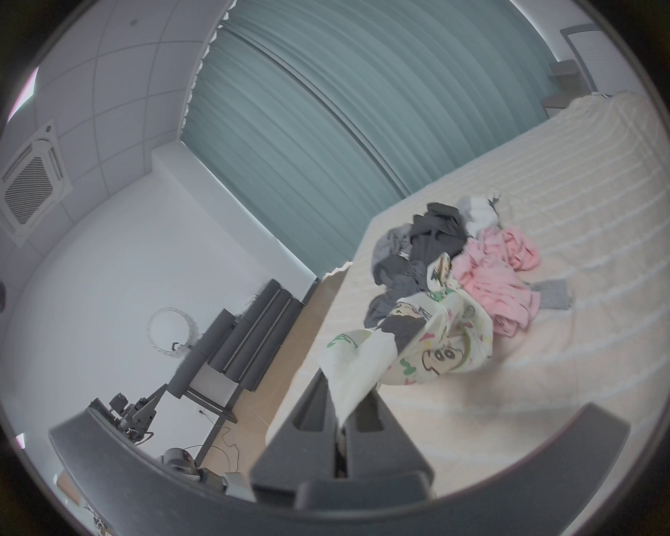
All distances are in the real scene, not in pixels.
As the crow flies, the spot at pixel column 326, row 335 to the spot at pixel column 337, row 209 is 1.4 m.
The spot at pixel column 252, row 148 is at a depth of 1.5 m.
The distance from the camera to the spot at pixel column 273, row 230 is 2.3 m.
